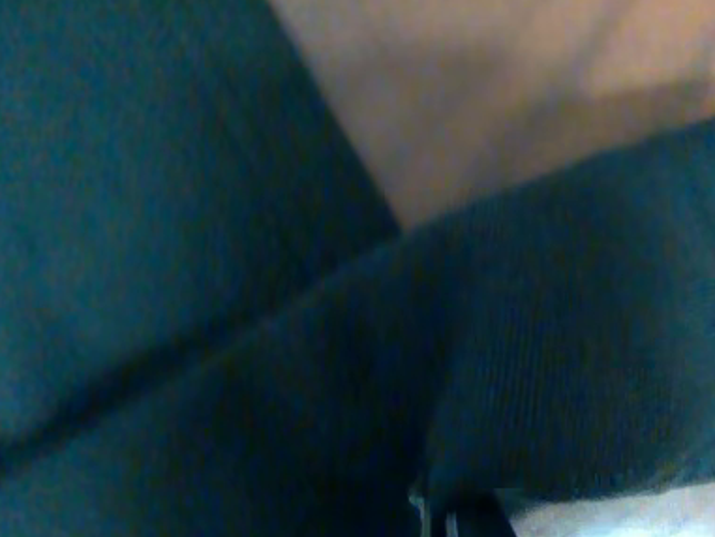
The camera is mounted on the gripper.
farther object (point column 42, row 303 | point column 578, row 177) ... Point column 42, row 303.
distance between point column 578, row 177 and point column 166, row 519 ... 10.2cm.
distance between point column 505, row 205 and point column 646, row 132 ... 3.0cm.
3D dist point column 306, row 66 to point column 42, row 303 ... 7.1cm.
